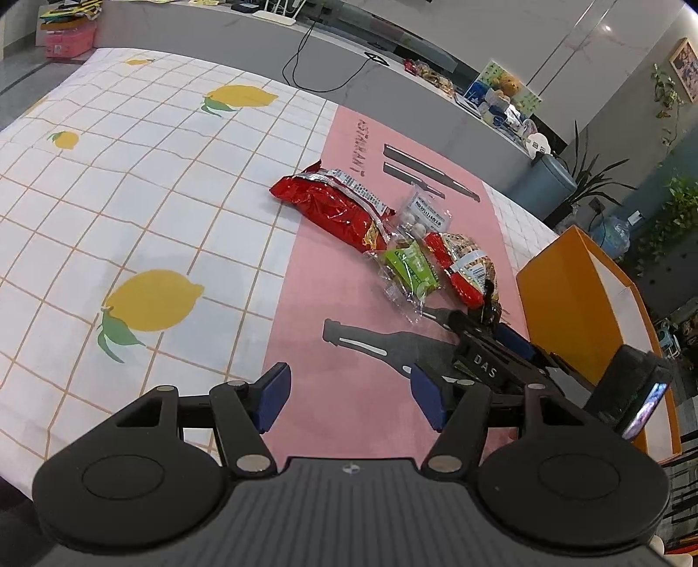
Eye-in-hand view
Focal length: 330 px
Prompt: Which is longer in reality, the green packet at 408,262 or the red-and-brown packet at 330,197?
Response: The red-and-brown packet.

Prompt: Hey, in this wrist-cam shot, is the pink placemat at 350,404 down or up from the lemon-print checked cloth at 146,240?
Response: Down.

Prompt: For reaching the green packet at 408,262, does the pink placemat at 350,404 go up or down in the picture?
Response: Up.

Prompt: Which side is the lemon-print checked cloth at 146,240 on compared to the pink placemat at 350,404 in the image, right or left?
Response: Left.

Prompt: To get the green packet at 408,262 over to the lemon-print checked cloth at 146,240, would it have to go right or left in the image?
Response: Left.

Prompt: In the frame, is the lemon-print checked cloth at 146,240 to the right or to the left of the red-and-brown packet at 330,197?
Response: Left.

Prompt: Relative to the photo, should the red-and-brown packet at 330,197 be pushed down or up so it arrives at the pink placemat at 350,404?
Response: Down.

